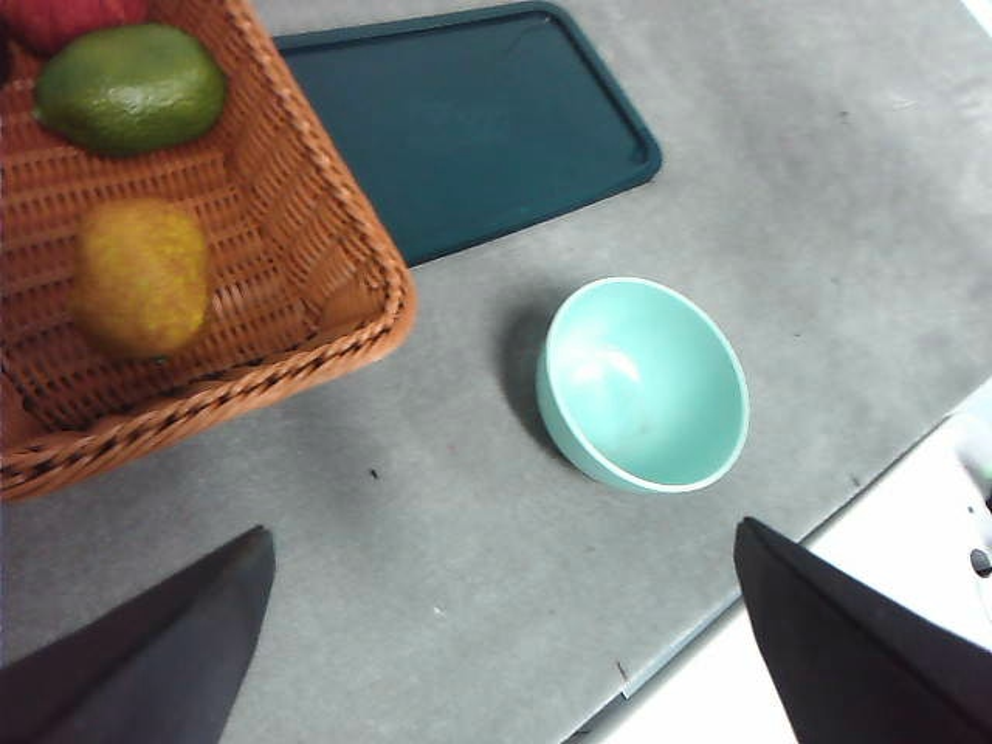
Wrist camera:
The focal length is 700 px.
Can you tell me the distance from the gripper's fingers to the golden fruit at column 141, row 279? Answer in cm. Roughly is fine. Number only. Answer: 23
What's the left-right and up-down distance between where the gripper is pointing and the basket at column 296, row 233? Answer in cm. Roughly is fine. Answer: left 11, then up 1
Give me the range from the camera to the basket at column 296, row 233. Answer in cm. Roughly is fine. Number only. Answer: 35
